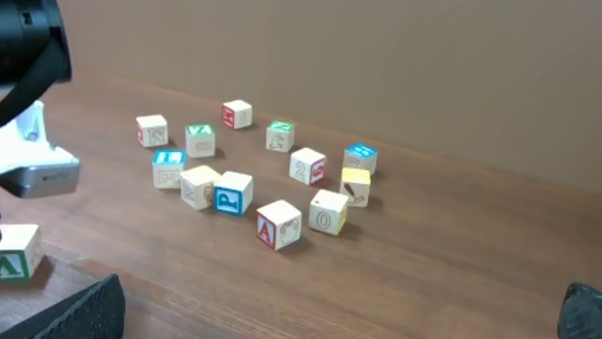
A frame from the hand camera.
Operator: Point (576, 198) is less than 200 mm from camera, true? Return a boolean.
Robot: False
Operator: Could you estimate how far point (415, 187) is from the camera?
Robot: 528 mm
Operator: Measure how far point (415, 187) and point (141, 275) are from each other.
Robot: 309 mm
